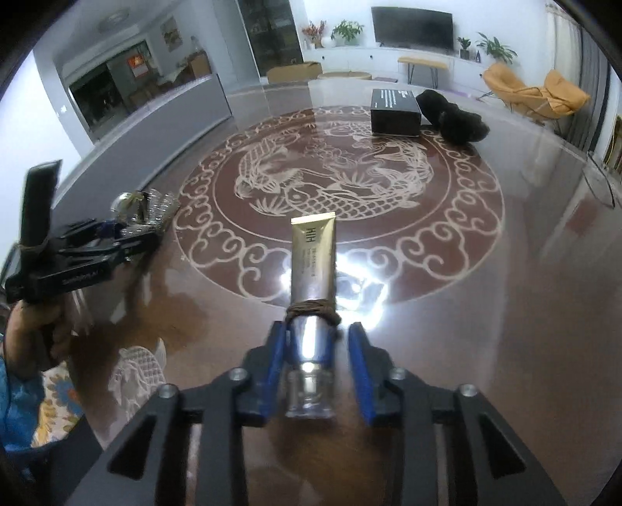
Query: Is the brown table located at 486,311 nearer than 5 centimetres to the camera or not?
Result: No.
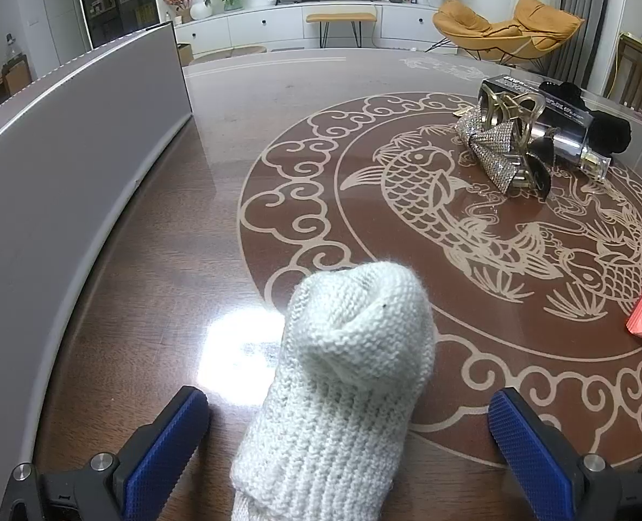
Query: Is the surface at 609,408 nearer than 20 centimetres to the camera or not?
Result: Yes.
